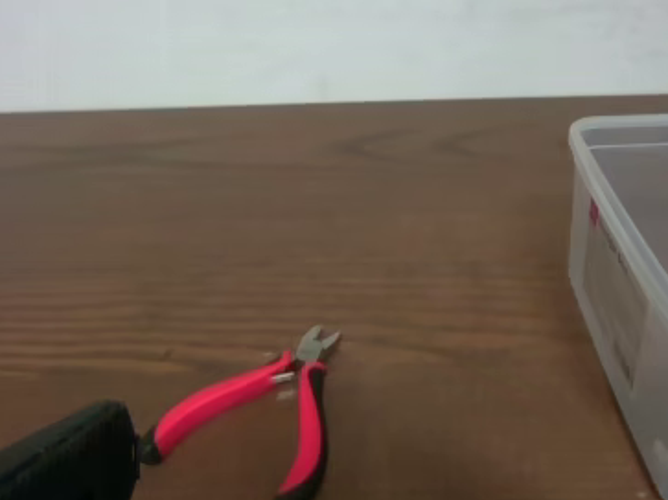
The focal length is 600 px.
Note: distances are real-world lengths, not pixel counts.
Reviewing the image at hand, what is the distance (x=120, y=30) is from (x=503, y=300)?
0.438 m

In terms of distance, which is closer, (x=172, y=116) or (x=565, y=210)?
(x=565, y=210)

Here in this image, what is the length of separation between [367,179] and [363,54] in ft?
0.520

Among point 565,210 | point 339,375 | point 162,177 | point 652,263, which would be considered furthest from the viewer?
point 162,177

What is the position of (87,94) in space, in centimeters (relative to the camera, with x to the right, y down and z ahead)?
(-23.6, -15.2, 61.6)

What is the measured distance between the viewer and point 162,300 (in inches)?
14.84

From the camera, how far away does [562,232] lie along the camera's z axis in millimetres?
393

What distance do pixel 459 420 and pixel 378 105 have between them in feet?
1.230

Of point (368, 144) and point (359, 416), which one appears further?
point (368, 144)

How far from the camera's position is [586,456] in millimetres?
257

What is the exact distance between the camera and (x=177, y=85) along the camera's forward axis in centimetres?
60.1

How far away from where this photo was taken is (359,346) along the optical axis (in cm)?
32.9

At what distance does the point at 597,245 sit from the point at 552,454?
0.326 ft

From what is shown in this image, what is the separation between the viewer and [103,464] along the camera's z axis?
94mm

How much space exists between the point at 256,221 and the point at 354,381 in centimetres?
16.7

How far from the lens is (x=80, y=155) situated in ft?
1.781

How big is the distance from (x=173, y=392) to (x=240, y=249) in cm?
12.0

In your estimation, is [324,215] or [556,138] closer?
[324,215]

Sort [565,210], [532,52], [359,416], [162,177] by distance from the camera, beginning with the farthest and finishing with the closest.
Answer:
[532,52]
[162,177]
[565,210]
[359,416]

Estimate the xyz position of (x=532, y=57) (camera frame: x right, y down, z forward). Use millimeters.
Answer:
(191, -185, 547)

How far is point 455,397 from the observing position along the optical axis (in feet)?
0.960

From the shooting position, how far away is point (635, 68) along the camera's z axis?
542 mm

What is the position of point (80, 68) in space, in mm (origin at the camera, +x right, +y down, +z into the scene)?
(-237, -172, 601)
